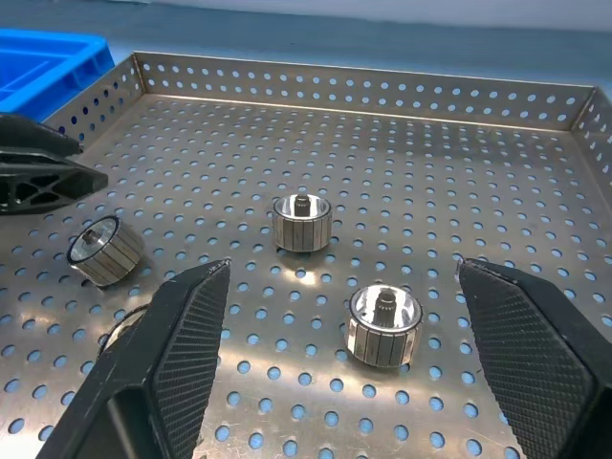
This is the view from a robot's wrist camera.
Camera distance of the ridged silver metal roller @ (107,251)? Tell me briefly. That's 21.3 centimeters.
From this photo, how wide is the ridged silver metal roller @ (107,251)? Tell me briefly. I'd put it at 3.7 centimeters.
